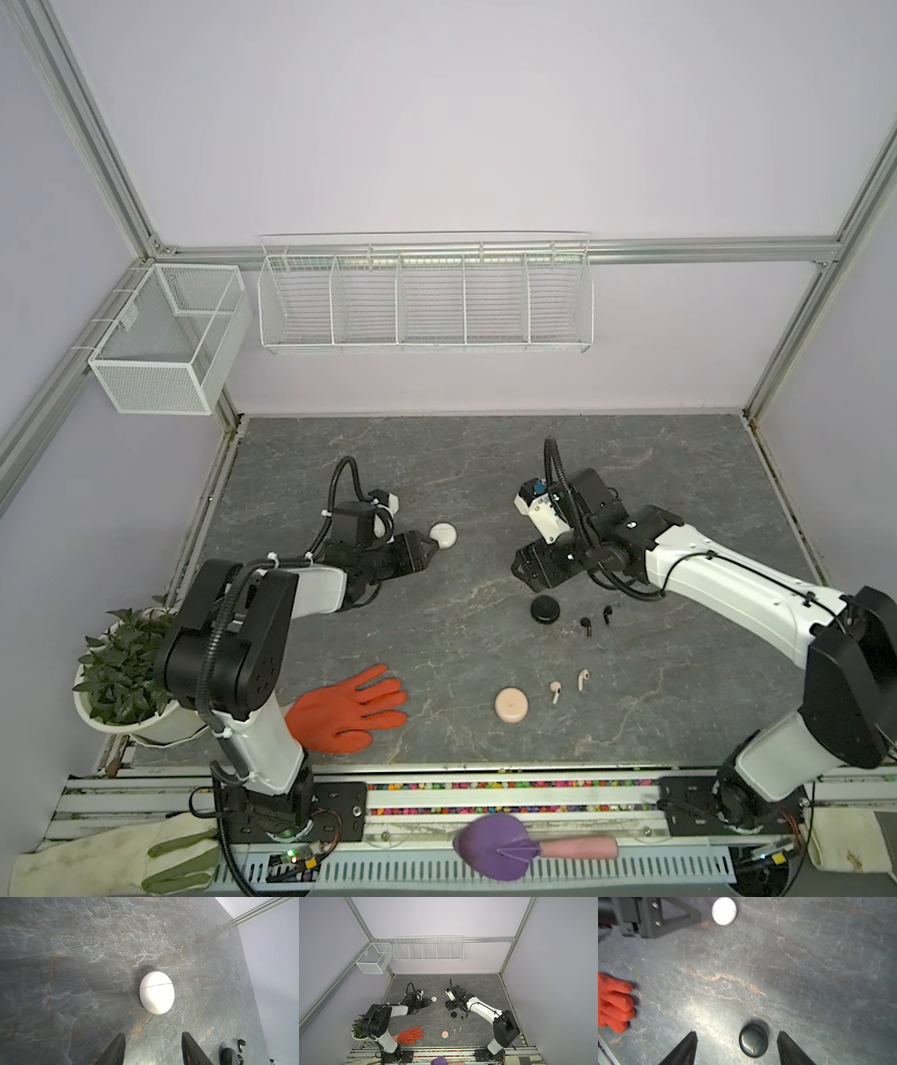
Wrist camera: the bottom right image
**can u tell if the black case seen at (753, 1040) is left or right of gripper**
right

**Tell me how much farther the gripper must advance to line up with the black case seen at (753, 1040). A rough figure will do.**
~2 inches

